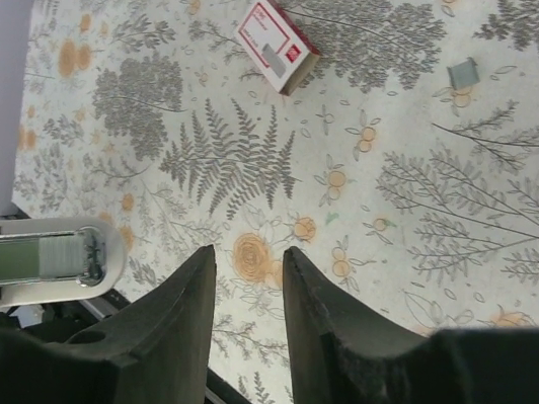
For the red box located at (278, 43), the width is 1.6in.
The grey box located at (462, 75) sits 9.6in from the camera.
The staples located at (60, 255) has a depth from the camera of 5.3in.
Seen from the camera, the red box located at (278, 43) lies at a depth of 12.1in.
